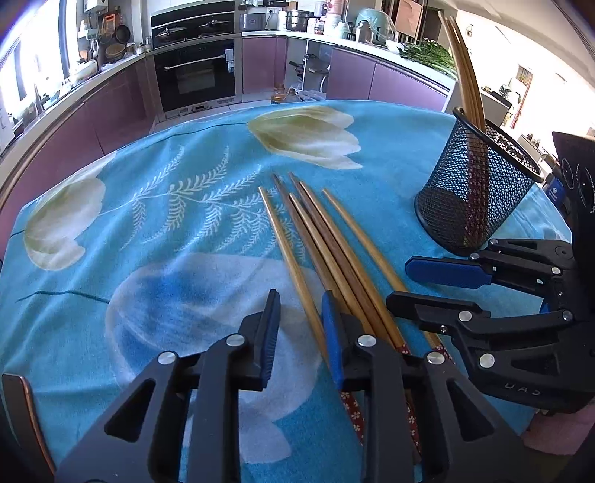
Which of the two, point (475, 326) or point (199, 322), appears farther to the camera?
point (199, 322)

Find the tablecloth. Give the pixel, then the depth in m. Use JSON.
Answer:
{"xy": [149, 230], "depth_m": 0.143}

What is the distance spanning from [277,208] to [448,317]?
0.133m

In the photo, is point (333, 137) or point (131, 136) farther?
point (131, 136)

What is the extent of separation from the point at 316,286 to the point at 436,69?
90.2cm

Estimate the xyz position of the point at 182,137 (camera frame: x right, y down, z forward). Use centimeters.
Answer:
(-12.2, -10.7, 19.8)

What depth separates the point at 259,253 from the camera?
0.145 m

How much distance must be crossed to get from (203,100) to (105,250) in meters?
2.321

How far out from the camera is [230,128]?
0.701 ft

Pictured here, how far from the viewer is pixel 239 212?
0.536 feet

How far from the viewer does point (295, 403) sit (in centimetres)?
9.4

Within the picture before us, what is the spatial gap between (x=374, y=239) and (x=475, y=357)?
0.358ft

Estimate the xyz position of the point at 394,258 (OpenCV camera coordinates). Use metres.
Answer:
(0.066, 0.013, 0.152)

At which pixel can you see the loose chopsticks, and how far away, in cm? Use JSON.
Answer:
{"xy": [327, 245], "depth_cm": 15.2}

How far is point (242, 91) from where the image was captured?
1.913 m

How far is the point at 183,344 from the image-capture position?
104 mm

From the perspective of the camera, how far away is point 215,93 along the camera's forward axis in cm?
180.0

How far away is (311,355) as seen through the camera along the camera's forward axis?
0.362ft
